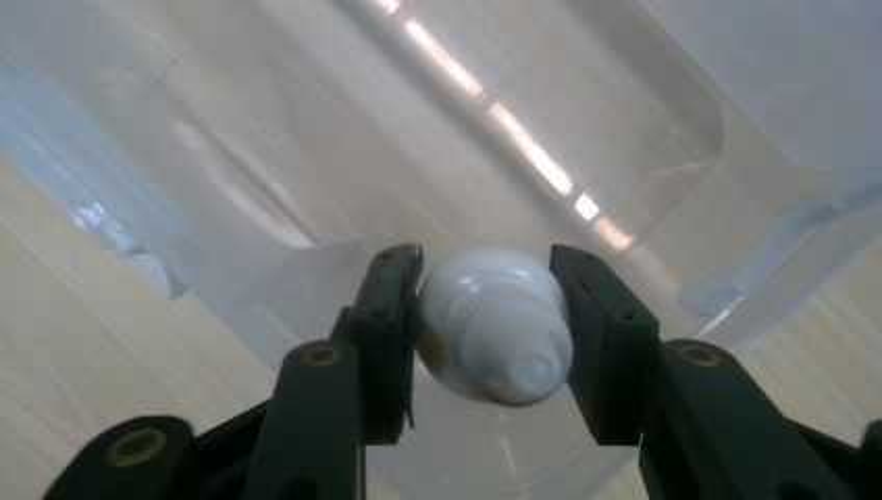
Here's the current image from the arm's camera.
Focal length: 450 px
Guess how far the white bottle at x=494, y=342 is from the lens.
About 7.3 centimetres
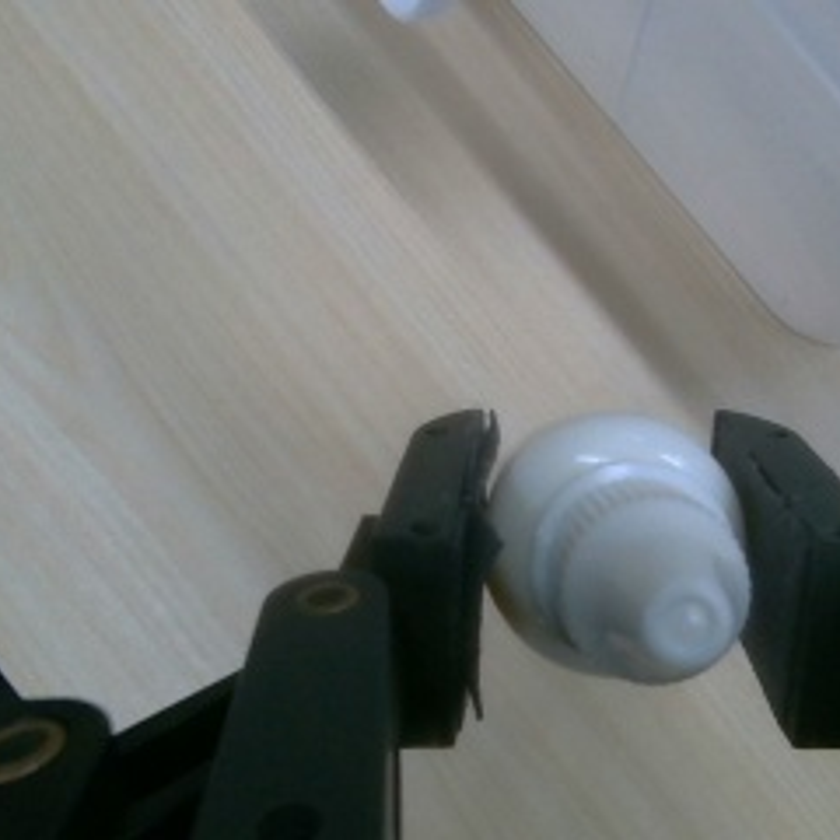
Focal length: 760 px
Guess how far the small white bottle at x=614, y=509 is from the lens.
About 7.7 centimetres
